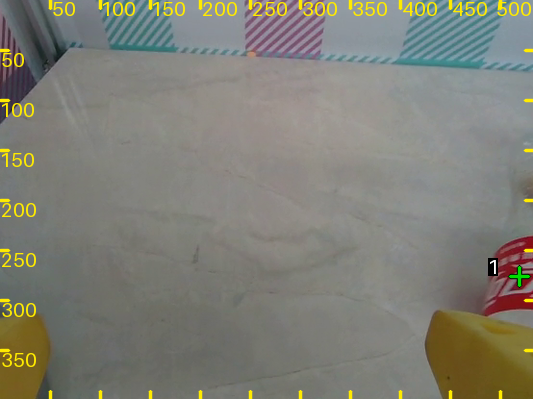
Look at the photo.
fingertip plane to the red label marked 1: 0.077 m
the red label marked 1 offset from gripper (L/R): 0.140 m to the right
